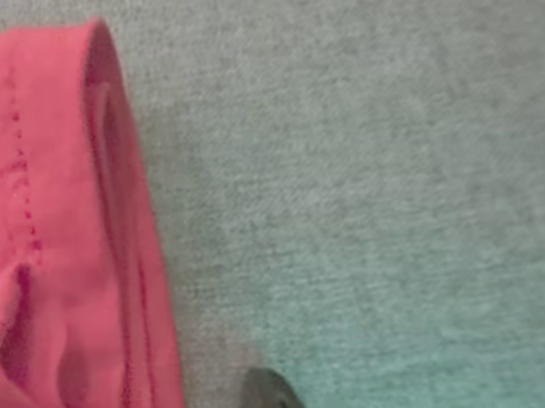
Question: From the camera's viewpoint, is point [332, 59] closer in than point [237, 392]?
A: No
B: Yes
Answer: A

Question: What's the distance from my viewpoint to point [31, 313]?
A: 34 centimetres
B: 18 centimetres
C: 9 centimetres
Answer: C

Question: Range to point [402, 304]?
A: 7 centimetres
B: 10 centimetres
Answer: B

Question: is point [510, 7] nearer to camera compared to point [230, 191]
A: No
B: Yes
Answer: A

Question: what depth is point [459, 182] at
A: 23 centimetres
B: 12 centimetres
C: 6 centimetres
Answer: B

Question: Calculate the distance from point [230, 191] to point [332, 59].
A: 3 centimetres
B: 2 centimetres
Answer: A

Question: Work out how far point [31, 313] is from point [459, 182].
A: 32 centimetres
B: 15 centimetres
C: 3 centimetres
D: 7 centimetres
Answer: D

